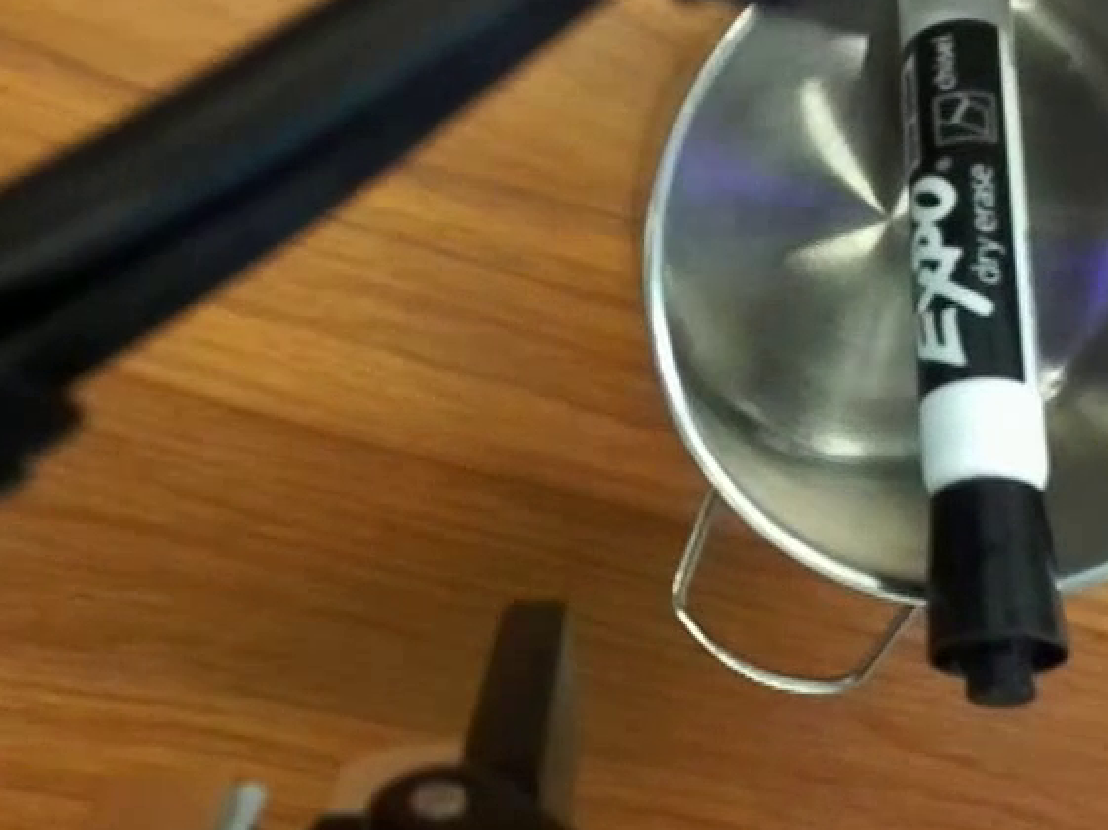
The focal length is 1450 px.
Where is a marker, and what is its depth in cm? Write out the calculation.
Pixel: (986, 459)
Opposite edges: (916, 333), (1033, 323)
Size in the image = sqrt((1033 - 916)**2 + (333 - 323)**2) = 117 px
Physical size ~ 1.6 cm
Distance from the camera = focal length * physical size / size in the image = 1450 * 1.6 / 117 = 19.8 cm
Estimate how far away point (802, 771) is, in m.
0.280
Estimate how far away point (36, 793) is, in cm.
26.6
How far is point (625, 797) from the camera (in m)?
0.277
